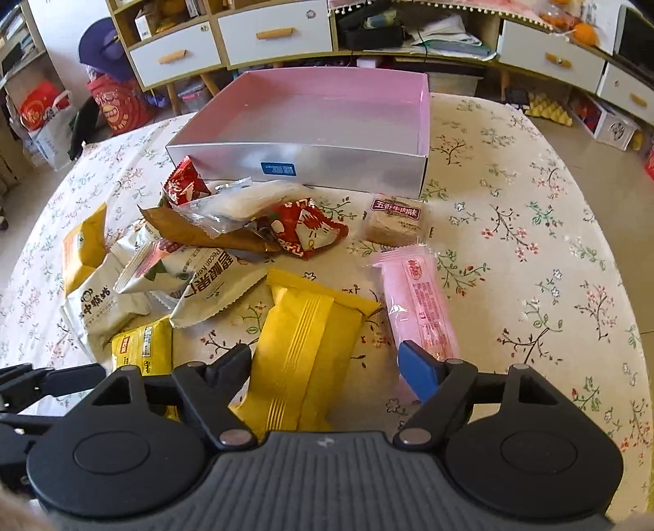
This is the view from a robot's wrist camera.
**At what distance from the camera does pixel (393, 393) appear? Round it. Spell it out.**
seventeen centimetres

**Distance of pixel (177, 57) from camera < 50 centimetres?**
no

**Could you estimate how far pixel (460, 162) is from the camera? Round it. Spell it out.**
twenty-seven centimetres

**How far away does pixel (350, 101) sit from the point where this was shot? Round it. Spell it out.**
thirty-four centimetres

